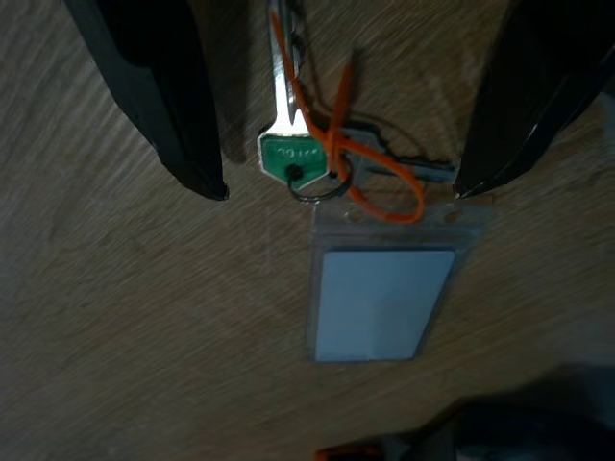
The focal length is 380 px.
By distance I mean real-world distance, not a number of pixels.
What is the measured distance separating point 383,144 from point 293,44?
0.037 meters

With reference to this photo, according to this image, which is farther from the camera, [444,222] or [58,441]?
[58,441]

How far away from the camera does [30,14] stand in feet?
0.263

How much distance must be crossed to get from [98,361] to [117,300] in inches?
2.30

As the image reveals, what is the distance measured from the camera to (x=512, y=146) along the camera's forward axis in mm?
79

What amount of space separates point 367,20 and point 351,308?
0.369 feet

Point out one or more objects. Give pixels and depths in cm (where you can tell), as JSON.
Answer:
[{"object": "clear card holder", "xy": [380, 287]}, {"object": "keys", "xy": [312, 158], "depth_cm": 11.0}]

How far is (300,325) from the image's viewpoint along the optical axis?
0.174 metres

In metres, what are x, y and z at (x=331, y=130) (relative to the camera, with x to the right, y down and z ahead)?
(0.006, -0.029, 0.103)

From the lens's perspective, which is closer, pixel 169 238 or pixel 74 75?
pixel 74 75

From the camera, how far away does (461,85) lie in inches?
3.86

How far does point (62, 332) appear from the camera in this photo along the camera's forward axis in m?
0.173

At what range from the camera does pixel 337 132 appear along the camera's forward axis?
0.104 meters

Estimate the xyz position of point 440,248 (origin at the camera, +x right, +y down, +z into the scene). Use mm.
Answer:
(48, 4, 139)

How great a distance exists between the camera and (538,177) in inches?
4.69

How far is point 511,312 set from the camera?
171 millimetres

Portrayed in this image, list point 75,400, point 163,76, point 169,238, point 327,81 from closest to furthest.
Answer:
point 163,76, point 327,81, point 169,238, point 75,400
